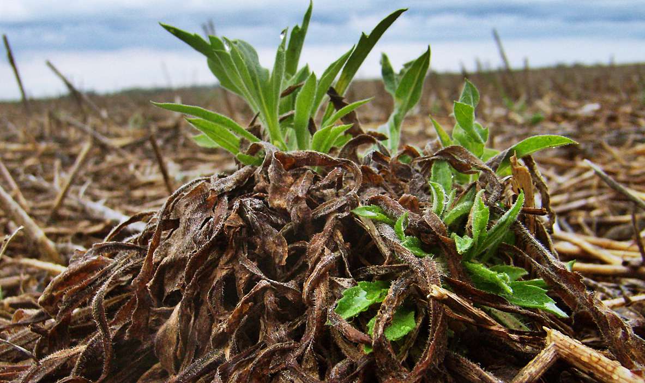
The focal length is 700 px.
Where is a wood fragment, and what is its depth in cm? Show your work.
Pixel: (71, 177)
Opposite edges: (50, 216), (91, 139)
Apparent span = √((91 - 50)² + (216 - 139)²) = 87 px
Actual span ≈ 9.0 cm
Depth = focal length × actual span / apparent span = 700 × 9.0 / 87 = 72.4 cm
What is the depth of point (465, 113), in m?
0.45
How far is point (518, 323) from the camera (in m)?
0.40
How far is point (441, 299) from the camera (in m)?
0.38
